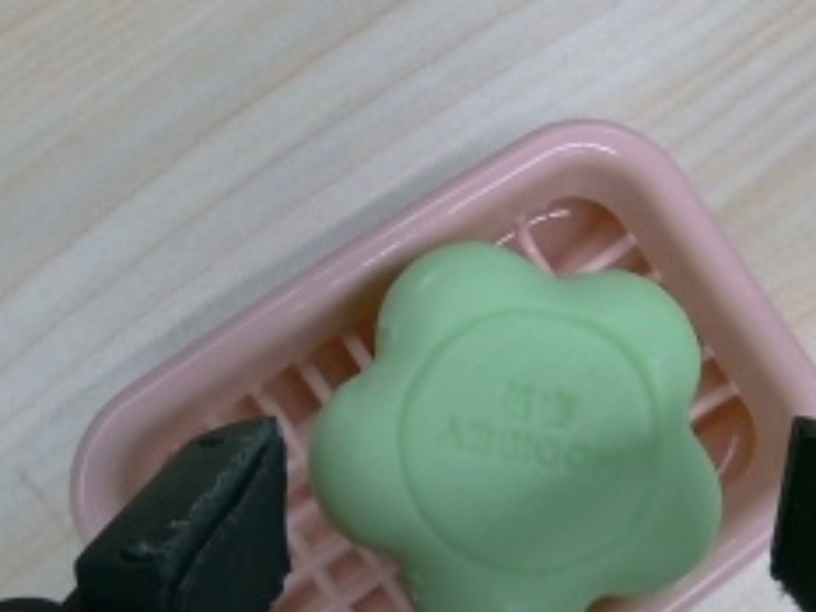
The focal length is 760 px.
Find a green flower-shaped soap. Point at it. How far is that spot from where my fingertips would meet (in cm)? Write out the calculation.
Where the fingertips would meet: pixel (530, 470), depth ≈ 11.4 cm
Green flower-shaped soap: pixel (520, 449), depth ≈ 11.3 cm
Forward = object depth - fingertip depth = 11.3 - 11.4 = -0.1 cm
Right of the fingertips ≈ -0.2 cm
Down from the fingertips ≈ -0.3 cm
Distance = √(forward² + right² + down²) = √((-0.1)² + (-0.2)² + (-0.3)²) = 0.4 cm
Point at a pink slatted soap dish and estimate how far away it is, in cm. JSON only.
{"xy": [127, 435], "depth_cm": 13.3}
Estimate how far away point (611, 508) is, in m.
0.114
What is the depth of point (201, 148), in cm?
16.2
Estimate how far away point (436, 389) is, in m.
0.113
